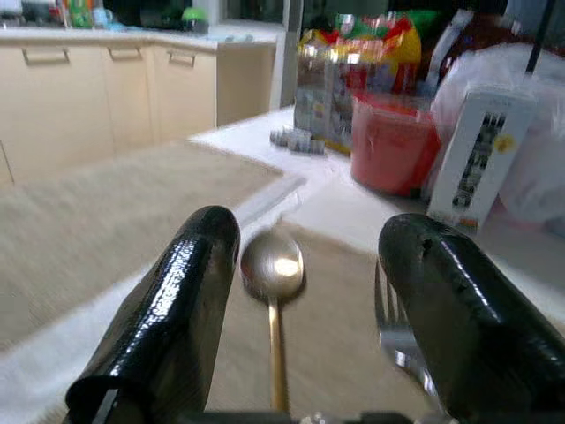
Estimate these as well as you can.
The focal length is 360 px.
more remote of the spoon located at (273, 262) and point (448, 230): the spoon located at (273, 262)
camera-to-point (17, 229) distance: 0.255 m
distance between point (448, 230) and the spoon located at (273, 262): 0.168 m
